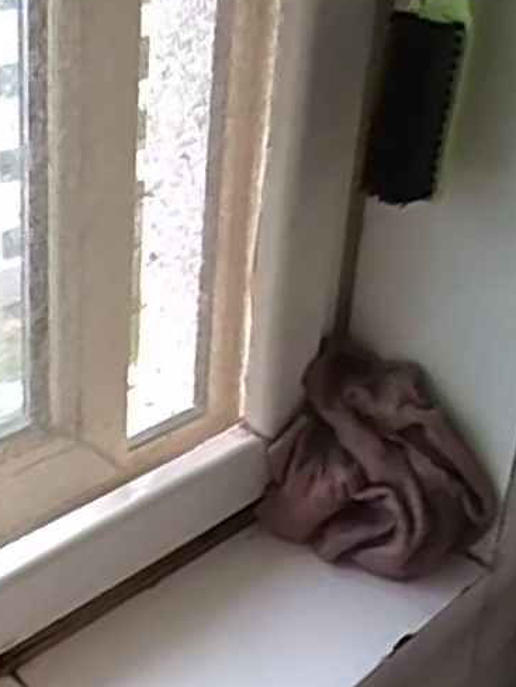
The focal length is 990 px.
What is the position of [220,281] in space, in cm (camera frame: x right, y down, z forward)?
(-2.4, -3.9, 61.6)

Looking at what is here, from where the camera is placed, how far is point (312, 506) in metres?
0.574

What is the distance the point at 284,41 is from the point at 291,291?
138 mm

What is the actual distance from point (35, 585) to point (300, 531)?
156mm

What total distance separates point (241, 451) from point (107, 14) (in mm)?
258

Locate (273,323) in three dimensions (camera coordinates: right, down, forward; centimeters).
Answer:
(0.9, -1.1, 55.1)

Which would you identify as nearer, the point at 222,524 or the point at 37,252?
the point at 37,252

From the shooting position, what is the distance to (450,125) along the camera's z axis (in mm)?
470

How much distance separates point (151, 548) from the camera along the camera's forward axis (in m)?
0.592

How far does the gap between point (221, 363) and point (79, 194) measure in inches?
7.13

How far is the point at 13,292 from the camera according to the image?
1.666ft

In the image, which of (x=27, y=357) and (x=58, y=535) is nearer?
(x=27, y=357)

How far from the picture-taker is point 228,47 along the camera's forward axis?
0.541m

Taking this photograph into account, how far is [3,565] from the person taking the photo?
58.5 cm

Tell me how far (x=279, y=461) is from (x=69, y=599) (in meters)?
0.146

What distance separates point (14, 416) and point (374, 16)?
29.0 centimetres

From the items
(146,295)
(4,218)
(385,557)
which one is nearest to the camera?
(4,218)

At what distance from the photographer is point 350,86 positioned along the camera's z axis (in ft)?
1.724

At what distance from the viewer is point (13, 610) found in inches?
23.03

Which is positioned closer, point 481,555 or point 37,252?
point 37,252

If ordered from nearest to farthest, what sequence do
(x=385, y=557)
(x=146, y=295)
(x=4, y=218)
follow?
(x=4, y=218) < (x=385, y=557) < (x=146, y=295)

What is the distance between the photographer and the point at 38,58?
0.458 meters

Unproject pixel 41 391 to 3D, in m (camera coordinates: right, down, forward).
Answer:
(-0.119, 0.026, 0.545)
